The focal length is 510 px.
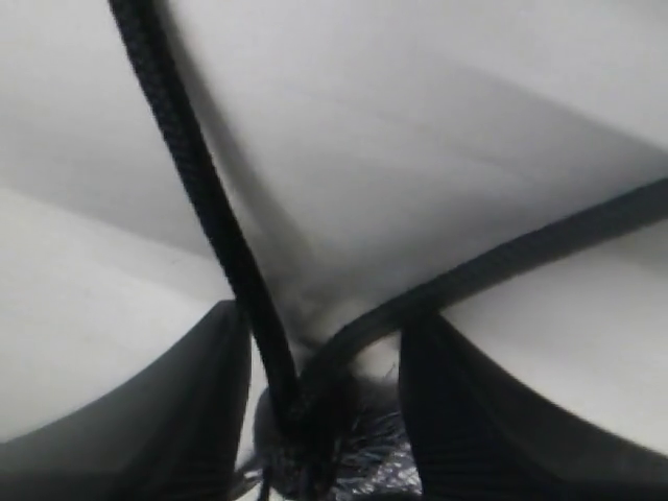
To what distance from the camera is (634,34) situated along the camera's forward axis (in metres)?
0.076

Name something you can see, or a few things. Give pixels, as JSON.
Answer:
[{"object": "black cord", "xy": [210, 209]}]

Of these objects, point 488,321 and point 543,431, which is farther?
point 488,321

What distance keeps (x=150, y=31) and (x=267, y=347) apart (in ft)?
0.237

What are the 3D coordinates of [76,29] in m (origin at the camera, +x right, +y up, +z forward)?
(-0.043, 0.033, 0.087)

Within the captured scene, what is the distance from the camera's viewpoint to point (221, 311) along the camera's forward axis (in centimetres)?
10.8

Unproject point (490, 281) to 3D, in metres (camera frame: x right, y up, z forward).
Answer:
(0.032, -0.011, 0.104)

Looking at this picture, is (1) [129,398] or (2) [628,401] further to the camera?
(2) [628,401]

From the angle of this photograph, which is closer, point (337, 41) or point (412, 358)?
point (337, 41)

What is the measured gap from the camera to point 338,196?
100mm

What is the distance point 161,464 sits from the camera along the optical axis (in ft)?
0.199

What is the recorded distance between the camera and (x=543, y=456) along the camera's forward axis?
0.193 ft

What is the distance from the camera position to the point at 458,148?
0.090 m

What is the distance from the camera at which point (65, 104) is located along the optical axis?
0.314 feet

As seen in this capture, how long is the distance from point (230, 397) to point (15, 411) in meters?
0.107

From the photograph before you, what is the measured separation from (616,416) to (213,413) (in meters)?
0.099

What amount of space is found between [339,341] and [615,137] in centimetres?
7.1

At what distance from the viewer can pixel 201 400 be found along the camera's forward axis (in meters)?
0.080
